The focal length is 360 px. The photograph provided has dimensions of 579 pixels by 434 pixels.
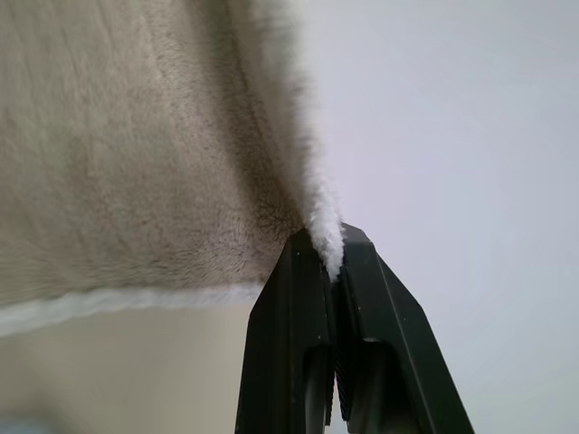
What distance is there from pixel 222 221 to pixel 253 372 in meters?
0.044

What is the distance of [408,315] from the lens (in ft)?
0.211

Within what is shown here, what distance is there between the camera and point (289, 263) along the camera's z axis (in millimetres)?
71

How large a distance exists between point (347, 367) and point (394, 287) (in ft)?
0.058

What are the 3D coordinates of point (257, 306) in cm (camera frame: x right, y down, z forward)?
(-0.5, 1.7, 6.8)

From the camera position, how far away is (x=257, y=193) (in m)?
0.094

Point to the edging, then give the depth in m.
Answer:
[320,231], 0.078 m

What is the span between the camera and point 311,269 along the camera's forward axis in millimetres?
69

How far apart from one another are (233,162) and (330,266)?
0.039 metres

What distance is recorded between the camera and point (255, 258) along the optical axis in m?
0.097

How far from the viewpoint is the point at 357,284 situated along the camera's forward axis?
6.6 centimetres

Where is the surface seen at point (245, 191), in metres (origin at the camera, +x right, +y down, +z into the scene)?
(-0.010, -0.007, 0.094)

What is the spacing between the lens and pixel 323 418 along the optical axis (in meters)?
0.070

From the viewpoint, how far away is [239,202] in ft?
0.309
